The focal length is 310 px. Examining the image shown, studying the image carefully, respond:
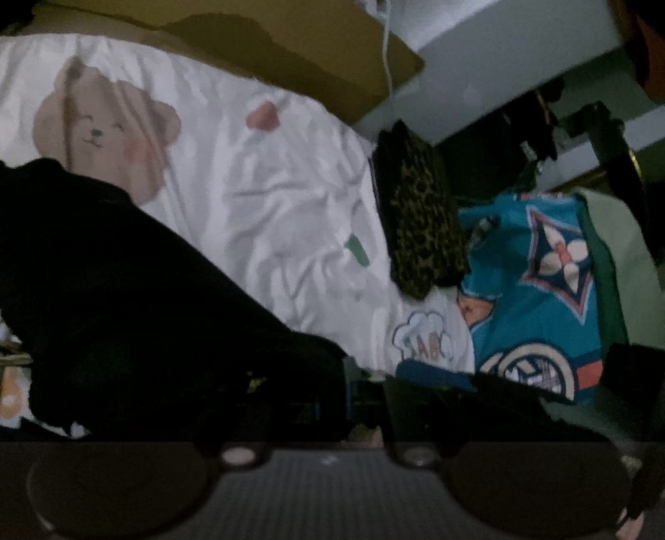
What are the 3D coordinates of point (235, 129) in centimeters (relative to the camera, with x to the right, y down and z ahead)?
(-12.4, -21.0, 34.5)

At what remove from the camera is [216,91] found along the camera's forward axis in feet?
1.132

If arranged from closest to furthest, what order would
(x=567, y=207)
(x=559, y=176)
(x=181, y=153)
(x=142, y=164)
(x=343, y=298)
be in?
(x=142, y=164) → (x=181, y=153) → (x=343, y=298) → (x=567, y=207) → (x=559, y=176)

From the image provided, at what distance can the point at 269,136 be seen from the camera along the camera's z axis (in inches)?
15.04

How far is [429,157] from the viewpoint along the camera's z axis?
0.522 metres

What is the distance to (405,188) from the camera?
1.522 ft

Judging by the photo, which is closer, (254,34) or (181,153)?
(181,153)

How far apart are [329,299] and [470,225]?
1.356 feet

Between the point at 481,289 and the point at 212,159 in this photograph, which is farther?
the point at 481,289

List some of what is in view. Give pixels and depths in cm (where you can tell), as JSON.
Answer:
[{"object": "leopard pillow", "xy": [419, 216], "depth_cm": 46.1}, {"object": "white cable", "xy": [385, 63]}, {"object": "teal cloth", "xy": [540, 283], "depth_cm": 44.3}]

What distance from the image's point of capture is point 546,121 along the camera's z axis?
63.1 centimetres

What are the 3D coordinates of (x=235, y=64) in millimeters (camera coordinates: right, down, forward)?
(-170, -406, 418)

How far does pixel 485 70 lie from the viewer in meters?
0.413

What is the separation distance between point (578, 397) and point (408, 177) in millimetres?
478

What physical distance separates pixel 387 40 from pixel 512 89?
0.918 ft

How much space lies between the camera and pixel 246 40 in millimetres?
381

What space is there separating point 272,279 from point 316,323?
66mm

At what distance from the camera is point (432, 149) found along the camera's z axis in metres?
0.563
